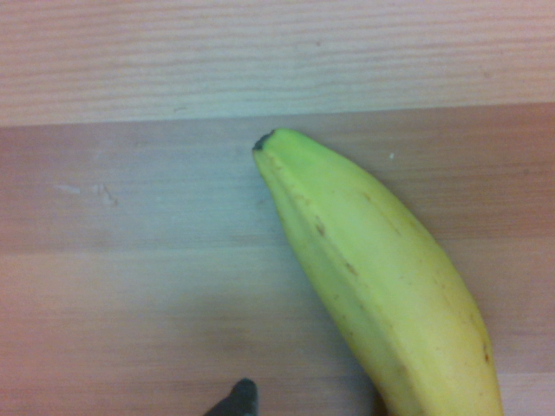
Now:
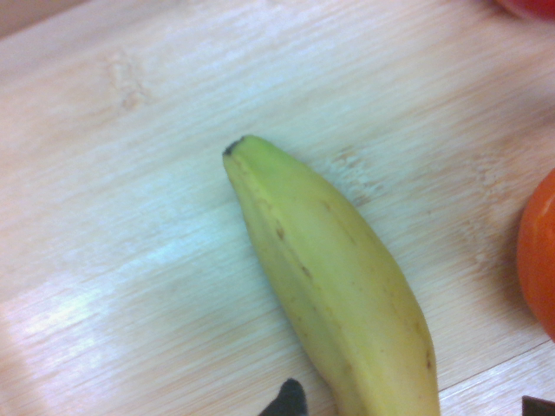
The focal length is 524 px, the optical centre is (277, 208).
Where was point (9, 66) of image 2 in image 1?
out of view
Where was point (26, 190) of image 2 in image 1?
out of view
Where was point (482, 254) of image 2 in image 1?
out of view
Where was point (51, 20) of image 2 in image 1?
out of view
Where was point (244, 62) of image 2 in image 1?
out of view
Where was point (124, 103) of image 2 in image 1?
out of view
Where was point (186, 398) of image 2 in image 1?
out of view
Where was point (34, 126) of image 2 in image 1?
out of view
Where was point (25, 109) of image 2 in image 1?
out of view
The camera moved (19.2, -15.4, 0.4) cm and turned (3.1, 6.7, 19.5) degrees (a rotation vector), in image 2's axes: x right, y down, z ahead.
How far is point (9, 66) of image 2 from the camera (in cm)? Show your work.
Match in image 1: out of view, so can't triangulate
Depth by eye ~ 16.4 cm
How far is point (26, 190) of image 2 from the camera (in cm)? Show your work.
Match in image 1: out of view, so can't triangulate
Depth by eye ~ 16.4 cm
